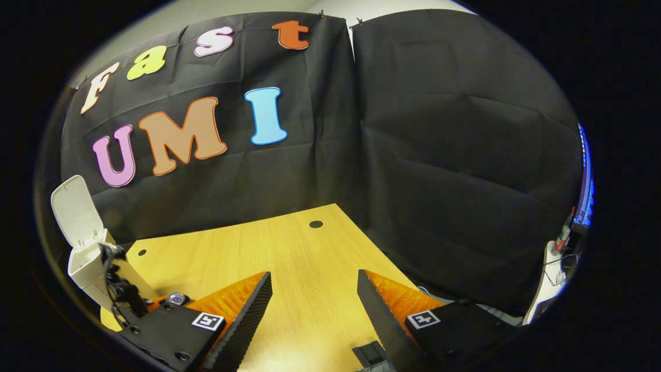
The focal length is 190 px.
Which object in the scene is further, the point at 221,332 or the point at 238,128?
the point at 238,128

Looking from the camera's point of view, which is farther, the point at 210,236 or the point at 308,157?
the point at 308,157

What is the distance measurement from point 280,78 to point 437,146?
77.9 centimetres

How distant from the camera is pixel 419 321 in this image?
0.062 metres

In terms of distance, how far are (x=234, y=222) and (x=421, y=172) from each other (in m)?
0.945

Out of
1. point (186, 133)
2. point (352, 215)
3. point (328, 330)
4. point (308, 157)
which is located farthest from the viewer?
point (352, 215)

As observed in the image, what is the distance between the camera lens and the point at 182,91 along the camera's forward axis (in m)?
0.532

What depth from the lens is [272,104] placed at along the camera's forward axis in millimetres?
769

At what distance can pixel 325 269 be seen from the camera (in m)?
0.520

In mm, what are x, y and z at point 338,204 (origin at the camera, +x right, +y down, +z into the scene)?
(47, 121, 1102)

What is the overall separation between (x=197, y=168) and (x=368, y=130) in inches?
35.25

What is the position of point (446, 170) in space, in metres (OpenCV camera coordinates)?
(0.516, -0.094, 0.740)

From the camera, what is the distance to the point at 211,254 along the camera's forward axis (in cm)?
57.8

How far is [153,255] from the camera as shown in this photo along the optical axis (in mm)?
505

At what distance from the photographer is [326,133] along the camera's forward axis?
3.094 ft

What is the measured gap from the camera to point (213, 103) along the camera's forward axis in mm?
632

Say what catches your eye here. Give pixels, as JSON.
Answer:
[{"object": "small dark box", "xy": [370, 352]}, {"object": "white bin", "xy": [86, 268]}]

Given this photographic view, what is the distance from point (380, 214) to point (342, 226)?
0.425m
